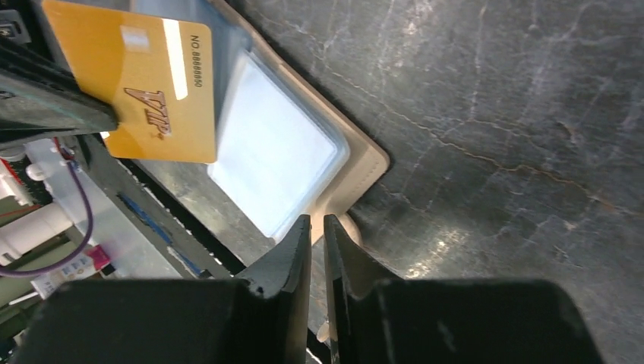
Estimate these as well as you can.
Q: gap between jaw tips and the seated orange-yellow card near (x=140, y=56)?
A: 3.9 inches
